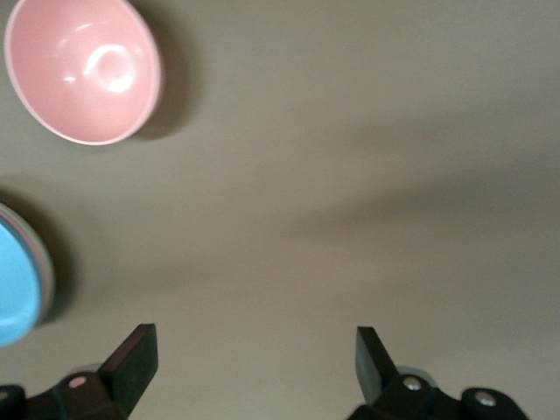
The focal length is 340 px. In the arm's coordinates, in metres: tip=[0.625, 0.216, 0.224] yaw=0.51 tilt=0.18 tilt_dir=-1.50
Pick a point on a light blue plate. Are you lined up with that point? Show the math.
Light blue plate: pixel (20, 277)
Going straight down, the gripper lands at: (285, 208)
Error right in the image ~ -0.304 m
Error up in the image ~ -0.073 m
Image right, in the arm's axes = (cos(yaw), sin(yaw)) = (cos(0.51), sin(0.51)) = (0.873, 0.488)
Image up, in the arm's axes = (-sin(yaw), cos(yaw)) = (-0.488, 0.873)
Move = error right * image right + error up * image up = -0.304 * (0.873, 0.488) + (-0.073) * (-0.488, 0.873) = (-0.230, -0.212) m
Target = tip + move = (0.625, 0.216) + (-0.230, -0.212) = (0.395, 0.004) m
Distance to move = sqrt((-0.230)**2 + (-0.212)**2) = 0.313 m
Lined up (within 0.02 m)? 0.313 >= 0.02, so no
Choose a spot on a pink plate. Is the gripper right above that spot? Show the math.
Pink plate: pixel (82, 57)
Going straight down, the gripper lands at: (285, 208)
Error right in the image ~ -0.206 m
Error up in the image ~ 0.164 m
Image right, in the arm's axes = (cos(yaw), sin(yaw)) = (cos(0.51), sin(0.51)) = (0.873, 0.488)
Image up, in the arm's axes = (-sin(yaw), cos(yaw)) = (-0.488, 0.873)
Move = error right * image right + error up * image up = -0.206 * (0.873, 0.488) + 0.164 * (-0.488, 0.873) = (-0.260, 0.043) m
Target = tip + move = (0.625, 0.216) + (-0.260, 0.043) = (0.365, 0.259) m
Distance to move = sqrt((-0.260)**2 + 0.043**2) = 0.264 m
Lined up (within 0.02 m)? 0.264 >= 0.02, so no
